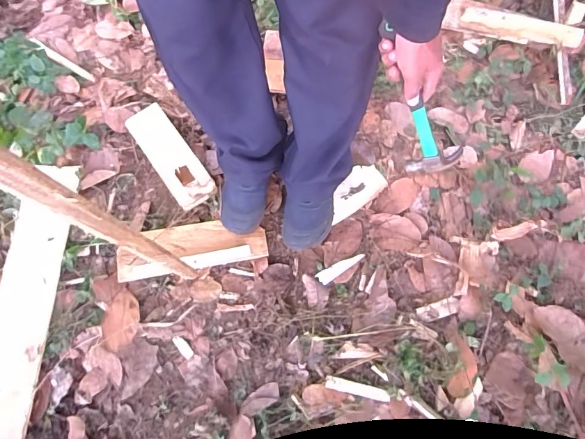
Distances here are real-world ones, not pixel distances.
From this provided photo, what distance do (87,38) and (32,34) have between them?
0.16 metres

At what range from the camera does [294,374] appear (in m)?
0.80

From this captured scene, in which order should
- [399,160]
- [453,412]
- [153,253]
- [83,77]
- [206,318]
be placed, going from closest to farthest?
[153,253]
[453,412]
[206,318]
[399,160]
[83,77]

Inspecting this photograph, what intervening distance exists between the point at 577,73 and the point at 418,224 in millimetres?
557

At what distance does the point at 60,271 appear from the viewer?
2.994 ft

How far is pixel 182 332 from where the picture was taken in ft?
2.82

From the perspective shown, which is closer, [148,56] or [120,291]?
[120,291]

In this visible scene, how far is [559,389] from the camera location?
2.344 ft

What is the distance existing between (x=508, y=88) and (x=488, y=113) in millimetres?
83

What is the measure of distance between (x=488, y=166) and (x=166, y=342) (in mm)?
799

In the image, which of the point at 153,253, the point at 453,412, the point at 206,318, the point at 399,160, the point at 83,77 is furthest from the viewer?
the point at 83,77

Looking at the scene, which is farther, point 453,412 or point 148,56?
point 148,56

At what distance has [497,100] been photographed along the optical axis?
0.98 metres

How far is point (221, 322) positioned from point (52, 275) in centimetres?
37.8

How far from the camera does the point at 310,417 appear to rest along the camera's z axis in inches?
29.82

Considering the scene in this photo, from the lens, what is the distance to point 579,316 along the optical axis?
0.78 meters

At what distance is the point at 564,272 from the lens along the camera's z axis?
2.727 ft

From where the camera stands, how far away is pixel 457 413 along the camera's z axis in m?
0.73

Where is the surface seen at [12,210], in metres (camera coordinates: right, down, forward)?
(-0.624, -0.021, 0.957)

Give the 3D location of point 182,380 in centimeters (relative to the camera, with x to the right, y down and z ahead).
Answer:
(-21.6, 31.9, 82.9)

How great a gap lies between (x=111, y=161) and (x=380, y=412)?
834mm

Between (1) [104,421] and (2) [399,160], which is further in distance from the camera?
(2) [399,160]

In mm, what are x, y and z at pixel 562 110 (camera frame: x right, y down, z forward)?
(652, -263, 947)
